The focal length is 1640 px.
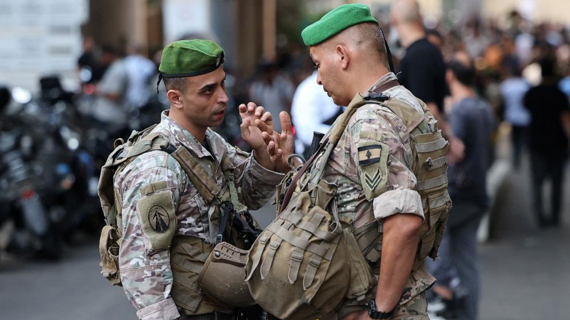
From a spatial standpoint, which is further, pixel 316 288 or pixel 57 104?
pixel 57 104

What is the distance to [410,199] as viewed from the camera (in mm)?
5328

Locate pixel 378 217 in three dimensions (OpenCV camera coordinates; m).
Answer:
(0.30, 0.19, 5.32)

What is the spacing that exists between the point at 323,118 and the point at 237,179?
550 cm

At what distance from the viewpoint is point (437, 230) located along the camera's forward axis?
20.0 ft

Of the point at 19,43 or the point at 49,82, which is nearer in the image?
the point at 49,82

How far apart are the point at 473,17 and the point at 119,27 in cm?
3160

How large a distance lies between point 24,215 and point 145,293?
10.3 m

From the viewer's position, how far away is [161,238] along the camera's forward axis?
5848 millimetres

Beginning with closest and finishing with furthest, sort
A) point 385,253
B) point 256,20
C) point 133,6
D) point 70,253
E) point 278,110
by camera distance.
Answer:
point 385,253
point 70,253
point 278,110
point 133,6
point 256,20

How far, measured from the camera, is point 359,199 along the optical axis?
5.61 m

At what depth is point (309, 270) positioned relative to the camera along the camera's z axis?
542 cm

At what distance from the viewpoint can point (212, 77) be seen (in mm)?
6391

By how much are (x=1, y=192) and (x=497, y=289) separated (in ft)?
15.9

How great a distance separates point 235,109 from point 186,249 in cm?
2631

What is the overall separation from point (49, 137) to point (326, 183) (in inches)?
477

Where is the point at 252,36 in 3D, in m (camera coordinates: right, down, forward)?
(-1.18, -4.46, 59.44)

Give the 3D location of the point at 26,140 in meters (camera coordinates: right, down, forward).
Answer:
(-2.69, -0.21, 17.06)

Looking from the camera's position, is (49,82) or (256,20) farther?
(256,20)

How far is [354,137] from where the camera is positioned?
18.2ft

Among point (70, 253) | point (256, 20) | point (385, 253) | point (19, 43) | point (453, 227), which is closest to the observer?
point (385, 253)

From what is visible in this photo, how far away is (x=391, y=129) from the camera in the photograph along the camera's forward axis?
5535 millimetres

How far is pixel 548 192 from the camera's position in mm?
25156
